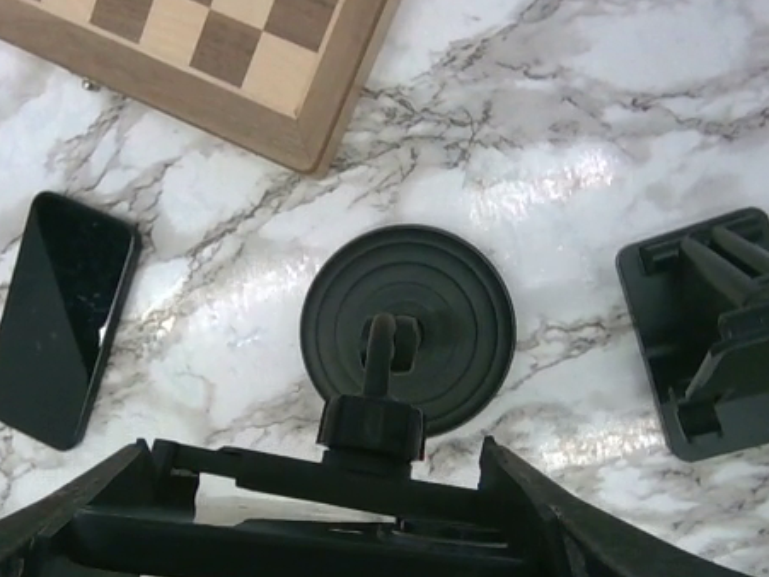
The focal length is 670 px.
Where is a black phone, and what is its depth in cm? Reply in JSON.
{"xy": [79, 255], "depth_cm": 38.7}
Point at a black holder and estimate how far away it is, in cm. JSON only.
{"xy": [745, 342], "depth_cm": 22.1}
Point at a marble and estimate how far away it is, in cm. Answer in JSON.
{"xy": [565, 110], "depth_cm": 33.3}
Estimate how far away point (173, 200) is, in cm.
38.0
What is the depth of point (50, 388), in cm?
40.5
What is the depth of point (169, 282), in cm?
38.8
